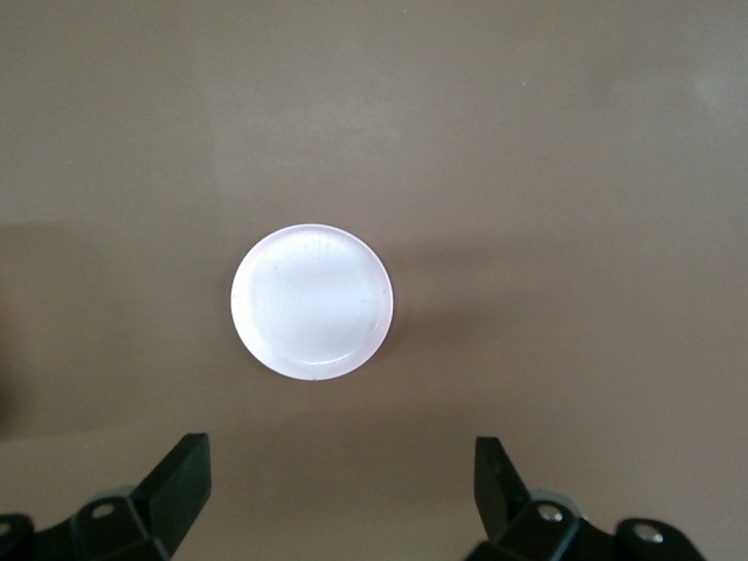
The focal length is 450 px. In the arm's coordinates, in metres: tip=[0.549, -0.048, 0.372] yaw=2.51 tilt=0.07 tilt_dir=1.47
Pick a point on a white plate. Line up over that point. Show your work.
White plate: pixel (312, 289)
Where the gripper would land: (352, 277)
Gap right in the image ~ -0.047 m
Gap up in the image ~ -0.013 m
Image right, in the arm's axes = (cos(yaw), sin(yaw)) = (cos(2.51), sin(2.51)) = (-0.807, 0.590)
Image up, in the arm's axes = (-sin(yaw), cos(yaw)) = (-0.590, -0.807)
Move = gap right * image right + gap up * image up = -0.047 * (-0.807, 0.590) + (-0.013) * (-0.590, -0.807) = (0.046, -0.017) m
New position = tip + move = (0.549, -0.048) + (0.046, -0.017) = (0.595, -0.065) m
Length of the move = sqrt(0.046**2 + (-0.017)**2) = 0.049 m
Lined up already (within 0.02 m)? 0.049 >= 0.02, so no
